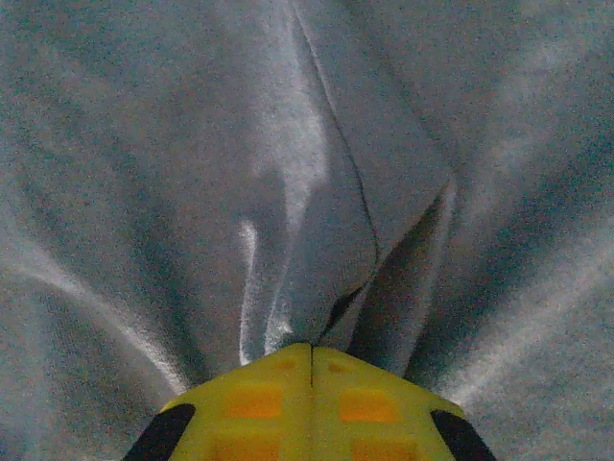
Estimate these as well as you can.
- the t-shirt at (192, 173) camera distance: 122 millimetres
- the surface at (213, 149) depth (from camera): 120 millimetres
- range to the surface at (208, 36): 119 millimetres
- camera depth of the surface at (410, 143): 105 millimetres
